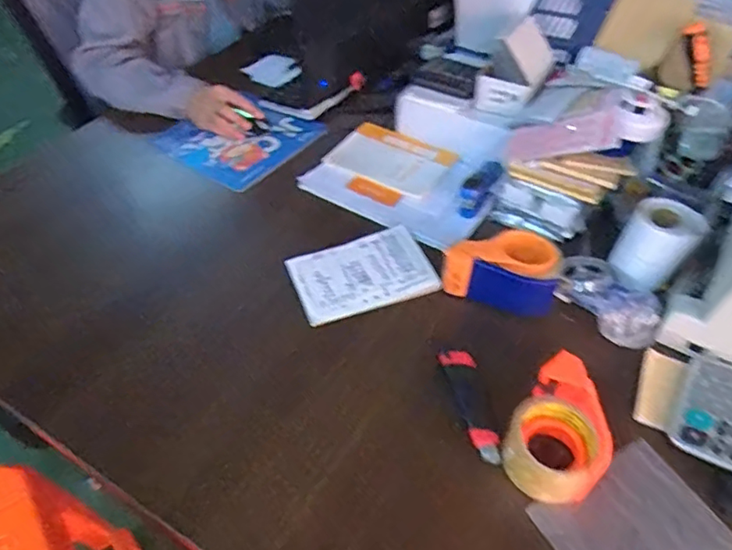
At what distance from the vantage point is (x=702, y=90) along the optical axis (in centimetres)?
89.9

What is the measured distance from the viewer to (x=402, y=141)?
107.2 centimetres

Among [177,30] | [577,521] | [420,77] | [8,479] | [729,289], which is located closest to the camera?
[577,521]

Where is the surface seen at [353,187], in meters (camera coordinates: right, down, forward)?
(-0.022, -0.153, 1.000)

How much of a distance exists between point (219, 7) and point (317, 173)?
31.34 inches

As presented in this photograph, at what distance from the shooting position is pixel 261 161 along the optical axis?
1.072m

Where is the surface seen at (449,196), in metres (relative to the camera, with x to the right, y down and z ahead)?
(0.138, -0.130, 0.952)

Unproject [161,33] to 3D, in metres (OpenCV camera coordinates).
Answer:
(-0.508, -0.598, 1.422)

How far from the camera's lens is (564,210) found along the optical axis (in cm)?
86.8

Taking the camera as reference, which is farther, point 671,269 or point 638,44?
point 638,44

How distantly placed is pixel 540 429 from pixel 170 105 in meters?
0.961

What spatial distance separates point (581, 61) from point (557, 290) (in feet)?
1.362

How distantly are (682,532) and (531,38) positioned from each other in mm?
779

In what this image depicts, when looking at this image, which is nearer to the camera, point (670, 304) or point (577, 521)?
point (577, 521)

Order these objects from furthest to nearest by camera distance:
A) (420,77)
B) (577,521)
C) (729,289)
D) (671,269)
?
(420,77) → (671,269) → (729,289) → (577,521)

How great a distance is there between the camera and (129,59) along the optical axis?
47.12 inches

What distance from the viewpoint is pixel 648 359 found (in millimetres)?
730

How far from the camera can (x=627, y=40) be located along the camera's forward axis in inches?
37.79

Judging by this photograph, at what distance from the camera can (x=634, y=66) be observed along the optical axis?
0.916 metres

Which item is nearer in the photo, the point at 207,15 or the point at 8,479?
the point at 8,479

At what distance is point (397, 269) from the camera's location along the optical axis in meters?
0.852

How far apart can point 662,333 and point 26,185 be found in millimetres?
1088

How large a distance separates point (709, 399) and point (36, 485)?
3.186 ft
